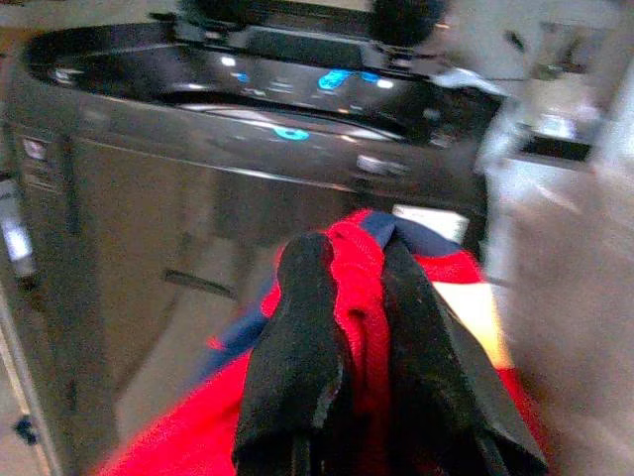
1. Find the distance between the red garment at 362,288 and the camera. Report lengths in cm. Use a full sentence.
Relative to the camera, the red garment at 362,288 sits at a depth of 7.3 centimeters.
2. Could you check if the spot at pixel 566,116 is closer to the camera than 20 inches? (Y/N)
N
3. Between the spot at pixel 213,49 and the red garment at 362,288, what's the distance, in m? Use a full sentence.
A string stretched from the spot at pixel 213,49 to the red garment at 362,288 would measure 0.767 meters.
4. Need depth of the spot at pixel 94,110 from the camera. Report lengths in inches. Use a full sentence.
The range from the camera to the spot at pixel 94,110 is 16.3 inches.
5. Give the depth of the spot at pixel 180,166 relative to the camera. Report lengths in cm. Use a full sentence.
The spot at pixel 180,166 sits 41.2 centimeters from the camera.
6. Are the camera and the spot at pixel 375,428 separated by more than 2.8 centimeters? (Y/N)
Y
